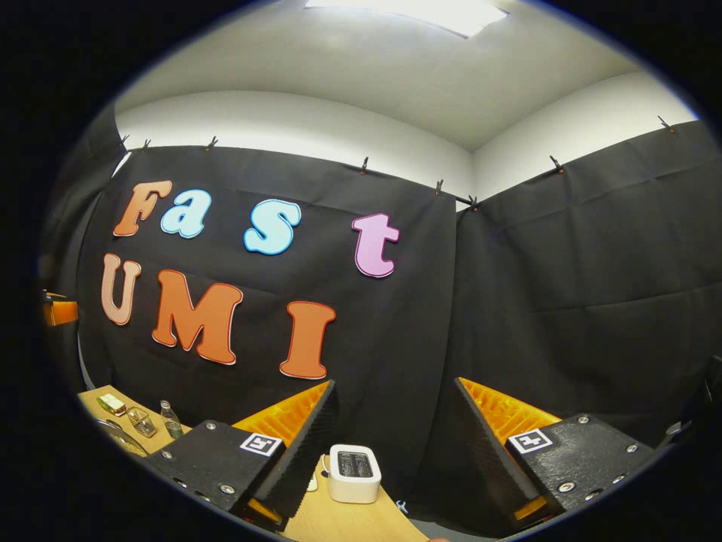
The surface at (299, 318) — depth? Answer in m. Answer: 0.729 m.
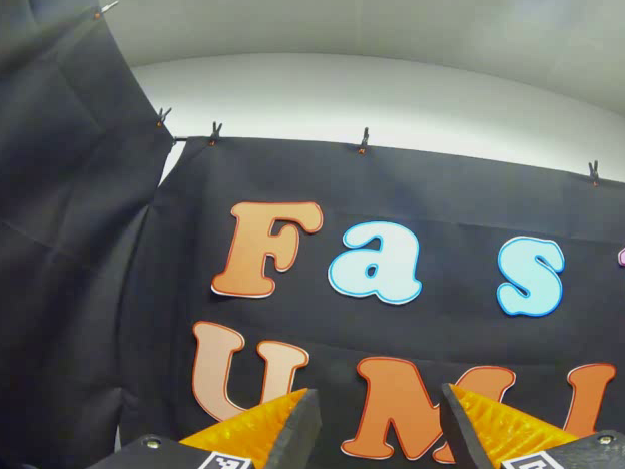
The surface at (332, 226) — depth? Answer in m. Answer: 0.662 m.
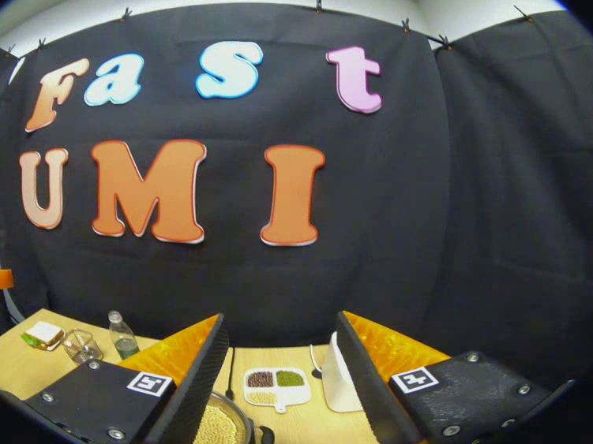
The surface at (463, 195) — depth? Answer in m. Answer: 0.653 m.
